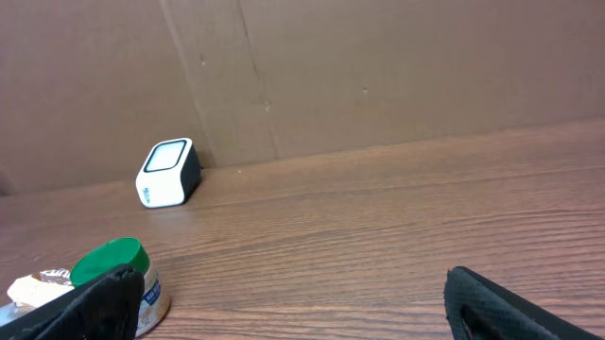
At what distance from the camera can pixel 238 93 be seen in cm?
61.1

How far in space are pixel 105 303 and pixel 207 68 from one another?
583 mm

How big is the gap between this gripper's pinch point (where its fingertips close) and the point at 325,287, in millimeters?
248

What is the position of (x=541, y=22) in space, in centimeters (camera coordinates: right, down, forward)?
(38.4, -23.4, 48.4)

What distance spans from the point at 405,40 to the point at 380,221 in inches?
12.75

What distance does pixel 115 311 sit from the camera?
82mm

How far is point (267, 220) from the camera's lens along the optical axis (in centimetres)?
45.8

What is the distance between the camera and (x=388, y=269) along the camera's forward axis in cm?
32.7

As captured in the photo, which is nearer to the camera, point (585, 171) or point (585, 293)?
point (585, 293)

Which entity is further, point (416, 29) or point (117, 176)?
point (117, 176)

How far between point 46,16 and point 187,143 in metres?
0.371

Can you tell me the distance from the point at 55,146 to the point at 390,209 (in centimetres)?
79.8

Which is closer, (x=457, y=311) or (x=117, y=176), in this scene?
(x=457, y=311)

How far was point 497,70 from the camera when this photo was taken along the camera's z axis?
0.524 meters

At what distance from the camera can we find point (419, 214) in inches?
15.63

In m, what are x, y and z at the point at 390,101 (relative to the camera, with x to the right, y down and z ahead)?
(0.171, -0.126, 0.574)

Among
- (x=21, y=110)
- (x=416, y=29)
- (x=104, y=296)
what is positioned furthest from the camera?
(x=21, y=110)

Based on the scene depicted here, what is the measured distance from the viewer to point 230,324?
307 millimetres

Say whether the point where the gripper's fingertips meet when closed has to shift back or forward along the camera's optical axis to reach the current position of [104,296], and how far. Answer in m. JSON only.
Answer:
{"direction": "back", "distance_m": 0.017}

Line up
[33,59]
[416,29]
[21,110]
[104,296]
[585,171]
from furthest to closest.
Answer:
[21,110] > [33,59] > [416,29] > [585,171] > [104,296]

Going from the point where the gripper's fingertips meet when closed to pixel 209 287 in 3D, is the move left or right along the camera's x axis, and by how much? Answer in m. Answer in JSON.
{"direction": "left", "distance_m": 0.106}

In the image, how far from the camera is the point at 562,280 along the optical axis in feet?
0.899

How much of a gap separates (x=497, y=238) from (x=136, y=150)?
2.346 ft

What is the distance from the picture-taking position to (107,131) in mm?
698

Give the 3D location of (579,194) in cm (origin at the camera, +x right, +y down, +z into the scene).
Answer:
(34.0, 3.1, 36.9)

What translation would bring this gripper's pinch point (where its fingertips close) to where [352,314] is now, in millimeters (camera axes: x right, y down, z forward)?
(50, 103, 193)

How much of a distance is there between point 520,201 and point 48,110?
0.927 m
